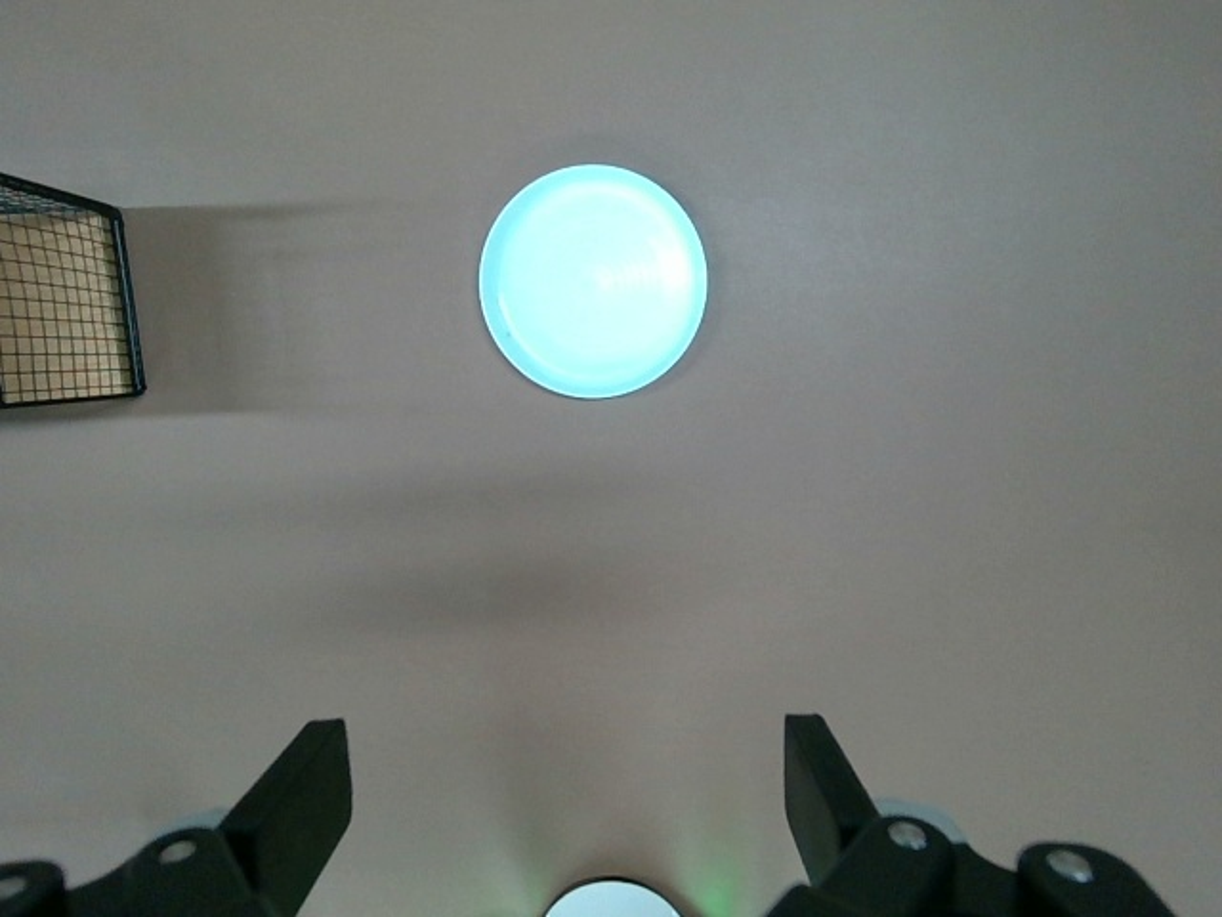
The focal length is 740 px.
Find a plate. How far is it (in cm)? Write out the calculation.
Location: (592, 266)
Opposite edges: (592, 165), (592, 398)
Apparent span = 398 - 165 = 233 px
True span ≈ 18.8 cm
Depth = focal length * true span / apparent span = 740 * 18.8 / 233 = 59.7 cm
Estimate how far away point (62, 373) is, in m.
0.62
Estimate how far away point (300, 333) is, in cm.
62.7
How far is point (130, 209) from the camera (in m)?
0.61
